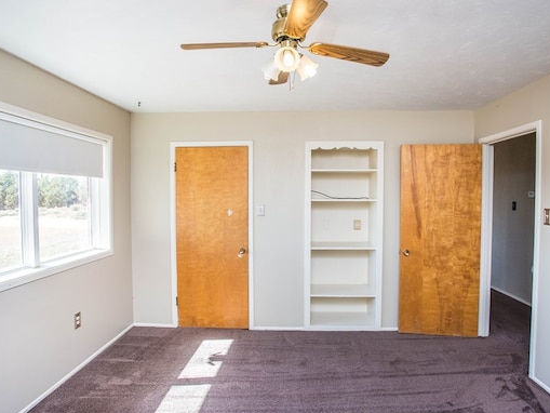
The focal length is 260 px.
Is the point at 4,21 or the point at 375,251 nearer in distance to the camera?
the point at 4,21

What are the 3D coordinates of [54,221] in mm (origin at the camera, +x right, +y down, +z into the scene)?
(-1787, 118, 2240)

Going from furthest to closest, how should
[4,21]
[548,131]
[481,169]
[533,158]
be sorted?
1. [533,158]
2. [481,169]
3. [548,131]
4. [4,21]

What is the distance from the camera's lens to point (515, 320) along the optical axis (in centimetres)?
295

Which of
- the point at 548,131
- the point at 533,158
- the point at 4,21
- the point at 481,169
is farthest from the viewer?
the point at 533,158

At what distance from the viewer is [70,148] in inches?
89.0

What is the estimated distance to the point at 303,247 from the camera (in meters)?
2.85

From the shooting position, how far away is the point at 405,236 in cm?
269

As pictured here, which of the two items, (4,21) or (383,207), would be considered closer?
(4,21)

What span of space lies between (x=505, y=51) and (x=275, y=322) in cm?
298

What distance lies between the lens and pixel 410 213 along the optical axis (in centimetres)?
267

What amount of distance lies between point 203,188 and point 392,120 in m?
2.17

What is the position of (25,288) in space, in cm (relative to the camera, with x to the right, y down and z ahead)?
(-170, 56, 190)

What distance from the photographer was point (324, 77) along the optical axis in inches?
78.7

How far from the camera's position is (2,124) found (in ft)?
5.77

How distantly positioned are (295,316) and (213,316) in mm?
903

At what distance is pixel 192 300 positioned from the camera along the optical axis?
9.70 feet

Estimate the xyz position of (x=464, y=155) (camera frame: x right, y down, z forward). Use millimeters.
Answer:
(1912, -518, 2560)

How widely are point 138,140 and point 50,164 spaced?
3.27 feet

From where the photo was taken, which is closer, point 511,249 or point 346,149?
point 346,149

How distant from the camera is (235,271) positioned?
114 inches

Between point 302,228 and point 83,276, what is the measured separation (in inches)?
80.5

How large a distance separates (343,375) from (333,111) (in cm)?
249
